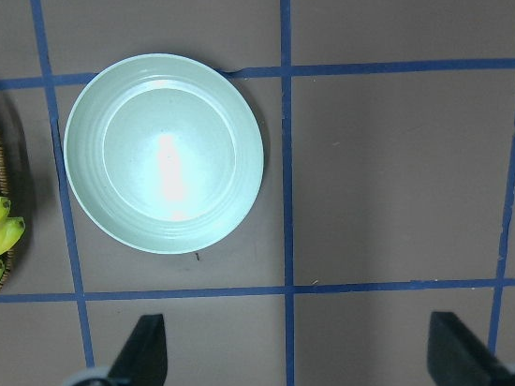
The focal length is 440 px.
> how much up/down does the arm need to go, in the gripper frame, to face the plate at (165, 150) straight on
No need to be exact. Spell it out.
up four centimetres
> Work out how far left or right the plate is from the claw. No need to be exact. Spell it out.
left twelve centimetres
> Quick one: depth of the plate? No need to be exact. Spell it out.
forty-five centimetres
